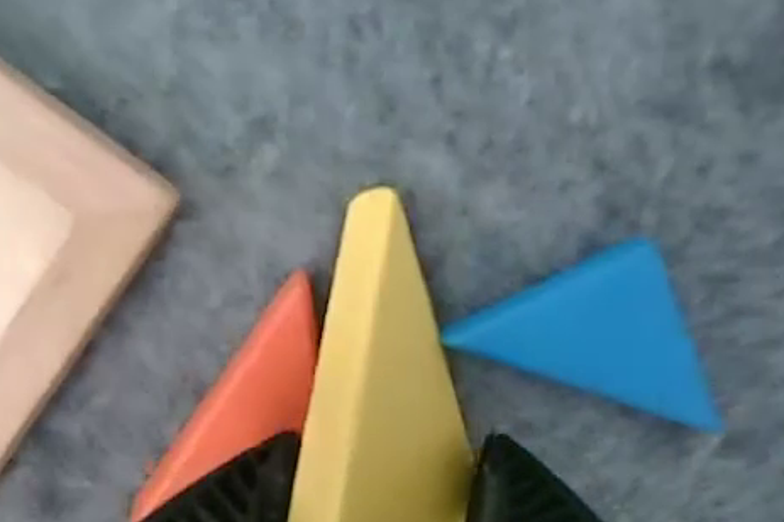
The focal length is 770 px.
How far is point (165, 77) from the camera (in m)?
0.114
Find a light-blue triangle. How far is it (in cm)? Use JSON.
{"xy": [598, 348], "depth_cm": 12.0}
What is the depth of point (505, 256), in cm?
12.4
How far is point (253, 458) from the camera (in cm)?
11.3
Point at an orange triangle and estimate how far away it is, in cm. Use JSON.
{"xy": [246, 399], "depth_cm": 12.1}
